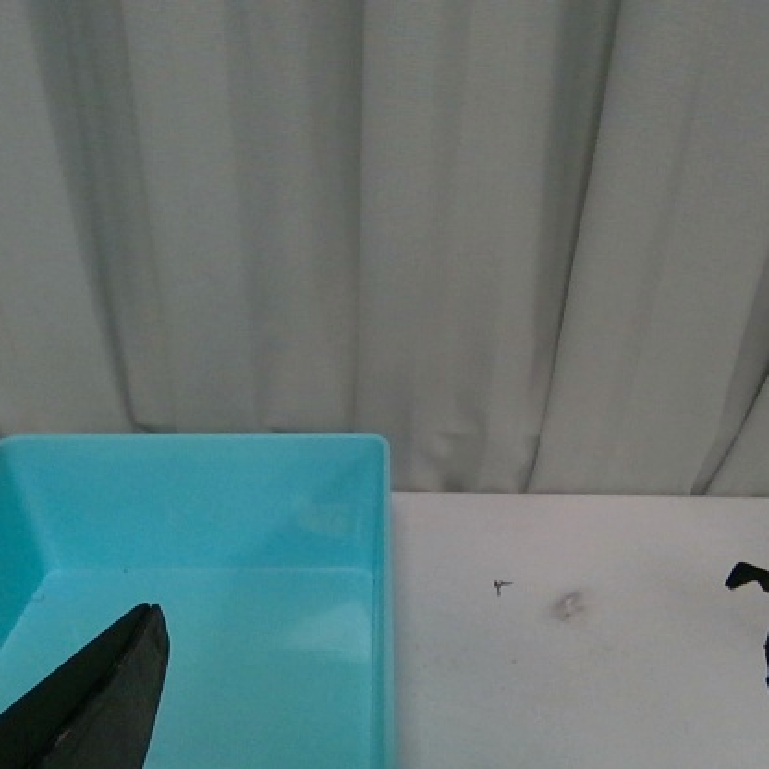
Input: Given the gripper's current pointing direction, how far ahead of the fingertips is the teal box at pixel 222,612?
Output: 27.4 centimetres
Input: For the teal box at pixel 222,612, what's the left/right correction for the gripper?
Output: left by 11.1 centimetres
